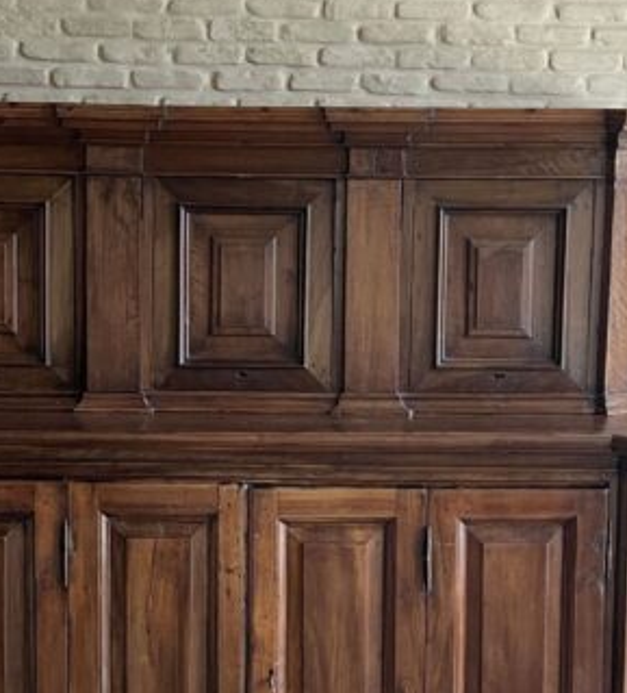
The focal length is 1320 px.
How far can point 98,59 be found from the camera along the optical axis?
3496 mm

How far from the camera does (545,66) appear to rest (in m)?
3.59

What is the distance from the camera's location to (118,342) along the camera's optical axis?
300 cm

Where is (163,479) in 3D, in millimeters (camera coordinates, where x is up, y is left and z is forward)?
(-289, 328, 2889)

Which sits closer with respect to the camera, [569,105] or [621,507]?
[621,507]

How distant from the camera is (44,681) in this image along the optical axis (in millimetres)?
2930

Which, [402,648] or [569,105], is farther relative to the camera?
[569,105]

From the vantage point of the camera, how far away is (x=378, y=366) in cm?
306

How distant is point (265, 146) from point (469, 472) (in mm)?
857

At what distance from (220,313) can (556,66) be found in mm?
1233

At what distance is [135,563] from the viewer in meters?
2.92

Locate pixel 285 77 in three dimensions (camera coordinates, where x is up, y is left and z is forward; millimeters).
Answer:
(720, 76, 3528)

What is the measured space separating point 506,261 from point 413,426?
0.44 metres

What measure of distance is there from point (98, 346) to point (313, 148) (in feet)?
2.17

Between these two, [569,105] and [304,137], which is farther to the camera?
[569,105]

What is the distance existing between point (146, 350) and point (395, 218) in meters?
0.65

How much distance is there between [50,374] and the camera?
3.02m

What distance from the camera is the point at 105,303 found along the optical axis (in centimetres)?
299

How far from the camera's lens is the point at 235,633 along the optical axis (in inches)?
116

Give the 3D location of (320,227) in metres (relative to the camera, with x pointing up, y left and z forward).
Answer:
(0.27, -0.01, 3.04)

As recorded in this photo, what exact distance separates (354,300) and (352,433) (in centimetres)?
31
